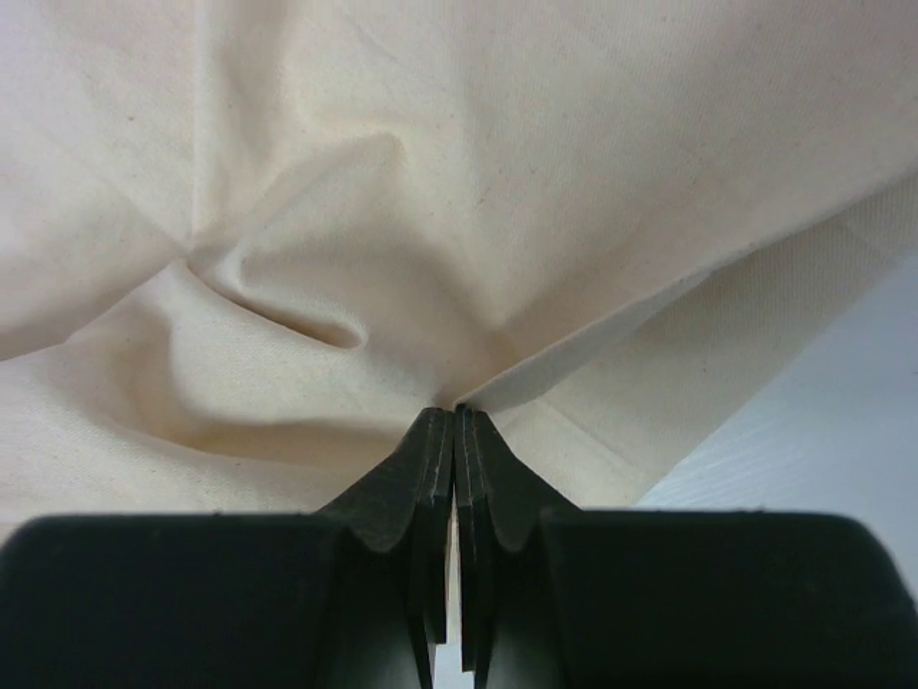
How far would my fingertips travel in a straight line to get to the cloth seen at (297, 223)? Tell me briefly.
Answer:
6.4 cm in a straight line.
